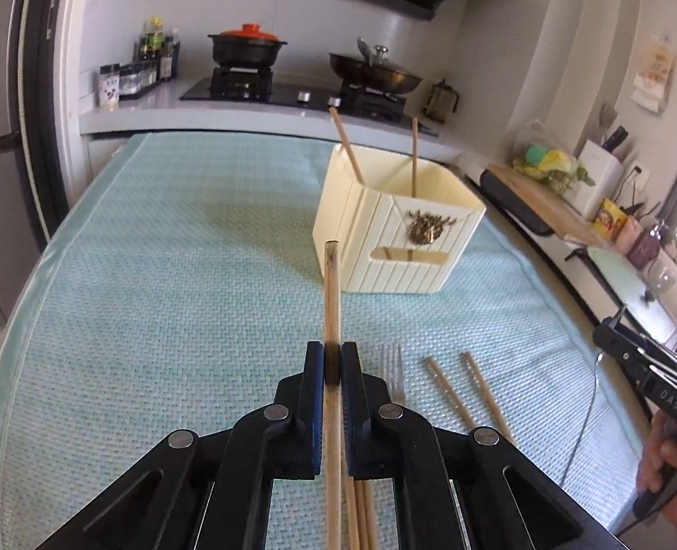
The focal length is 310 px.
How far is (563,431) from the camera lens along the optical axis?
0.255 m

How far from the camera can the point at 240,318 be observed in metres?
0.281

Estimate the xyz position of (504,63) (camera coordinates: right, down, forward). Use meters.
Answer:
(0.609, -0.763, 0.806)

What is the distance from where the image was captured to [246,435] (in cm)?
6.1

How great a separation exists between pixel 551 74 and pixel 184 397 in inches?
51.17

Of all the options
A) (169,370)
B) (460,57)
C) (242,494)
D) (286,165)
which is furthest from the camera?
(460,57)

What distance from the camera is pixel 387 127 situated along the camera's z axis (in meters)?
0.760

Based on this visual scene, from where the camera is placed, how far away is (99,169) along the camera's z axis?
574 millimetres

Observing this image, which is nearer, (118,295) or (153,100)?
(118,295)

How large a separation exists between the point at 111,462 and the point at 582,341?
2.039ft

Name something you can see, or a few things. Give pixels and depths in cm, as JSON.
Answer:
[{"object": "pale green woven mat", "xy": [156, 342], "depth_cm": 23.5}]

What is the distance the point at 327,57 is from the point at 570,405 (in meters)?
1.310

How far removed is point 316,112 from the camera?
708mm

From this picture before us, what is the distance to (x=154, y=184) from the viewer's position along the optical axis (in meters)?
0.412

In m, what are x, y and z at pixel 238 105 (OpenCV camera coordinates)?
(-0.238, -0.408, 0.636)

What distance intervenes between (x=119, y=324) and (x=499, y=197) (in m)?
0.778

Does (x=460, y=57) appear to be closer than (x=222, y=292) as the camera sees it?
No

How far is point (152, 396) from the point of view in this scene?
0.199m
